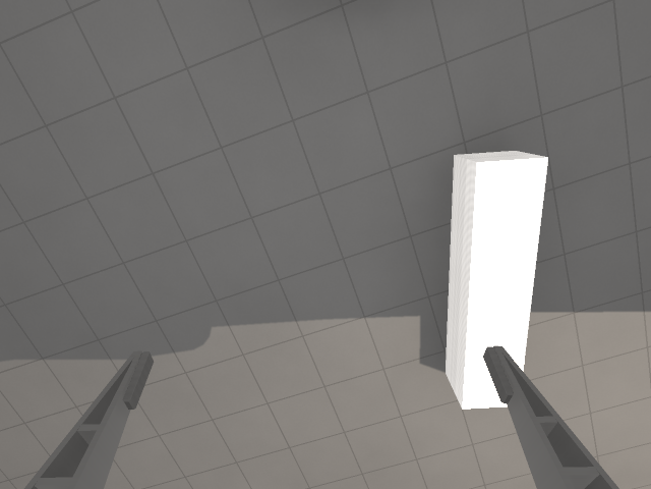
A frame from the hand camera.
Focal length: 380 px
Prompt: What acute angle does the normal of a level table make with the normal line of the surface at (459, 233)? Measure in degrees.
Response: 90°

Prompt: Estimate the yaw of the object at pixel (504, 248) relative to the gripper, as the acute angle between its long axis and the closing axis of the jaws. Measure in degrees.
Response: 86°

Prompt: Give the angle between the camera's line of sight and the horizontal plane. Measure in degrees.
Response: 71°

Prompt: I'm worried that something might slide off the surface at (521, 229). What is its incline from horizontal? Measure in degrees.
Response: 0°

